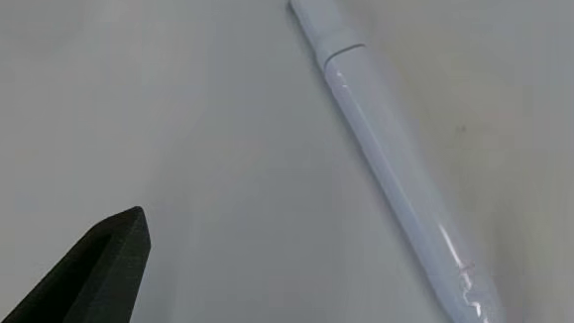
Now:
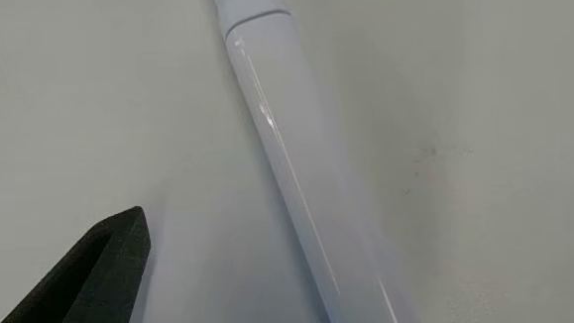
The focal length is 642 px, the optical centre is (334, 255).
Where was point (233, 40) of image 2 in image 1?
[332, 71]
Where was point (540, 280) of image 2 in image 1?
[537, 219]
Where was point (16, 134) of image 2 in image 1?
[175, 138]
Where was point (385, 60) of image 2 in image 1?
[422, 75]
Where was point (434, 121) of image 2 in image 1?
[459, 116]
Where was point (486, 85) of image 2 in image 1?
[492, 89]
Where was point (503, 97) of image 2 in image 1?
[504, 97]
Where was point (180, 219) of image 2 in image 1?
[296, 191]
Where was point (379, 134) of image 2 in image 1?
[423, 126]
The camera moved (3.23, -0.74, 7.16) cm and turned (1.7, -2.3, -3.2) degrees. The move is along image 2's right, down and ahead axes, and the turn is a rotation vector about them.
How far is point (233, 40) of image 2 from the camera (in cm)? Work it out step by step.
In image 1: (332, 71)
Lens distortion: small
With the camera's turn undone = (332, 71) rotated by (-1.7, 2.3, 3.2) degrees = (367, 92)
Disparity in x = 367 - 233 = 134 px
Pixels from centre = 367 - 334 = 33 px
Depth = (focal length * move right - pixels from centre * move ahead) / disparity = (642 * 3.23 - 33 * 7.16) / 134 = (2073.66 - 236.28) / 134 = 1837.38 / 134 = 13.7 cm
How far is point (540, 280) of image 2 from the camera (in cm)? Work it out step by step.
In image 1: (537, 219)
Lens distortion: small
With the camera's turn undone = (537, 219) rotated by (-1.7, 2.3, 3.2) degrees = (567, 250)
Disparity in y = 250 - 280 = -30 px
Pixels from centre = 250 - 255 = -5 px
Depth = (focal length * move down - pixels from centre * move ahead) / disparity = (642 * (-0.74) - (-5) * 7.16) / (-30) = (-475.08 - (-35.8)) / (-30) = -439.28 / (-30) = 14.6 cm
